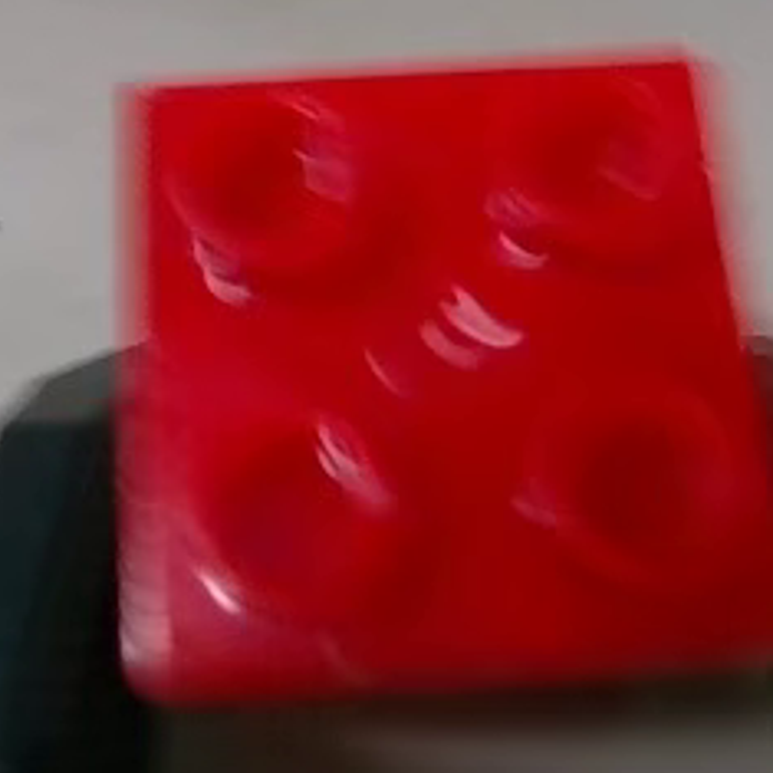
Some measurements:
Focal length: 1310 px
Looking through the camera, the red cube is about 7.4 centimetres away.
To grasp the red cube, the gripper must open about 3.8 centimetres.
